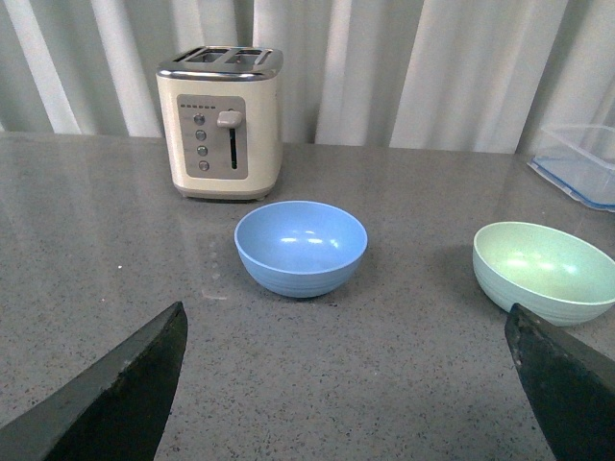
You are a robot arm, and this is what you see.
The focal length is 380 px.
> I'm trying to tell which is farther from the camera, pixel [65, 283] or pixel [66, 410].
Pixel [65, 283].
> I'm trying to figure out if the blue bowl at pixel [301, 248] or pixel [19, 211] is closer to the camera. Which?
The blue bowl at pixel [301, 248].
> If you measured straight from the green bowl at pixel [542, 271] to the blue bowl at pixel [301, 248] with a ruler, what would you get? Give it in cm.
Roughly 26.5 centimeters.
> Kindly provide the distance between pixel [409, 307] and pixel [66, 410]. Give it in cm.
Roughly 34.6 centimeters.
> What is the distance between the camera and the green bowl at pixel [542, 271]? Give it in cm.
Roughly 41.2 centimeters.
> Work out how far pixel [570, 331] is from the camera's viewpoint. Give it in cm.
Roughly 35.5 centimeters.
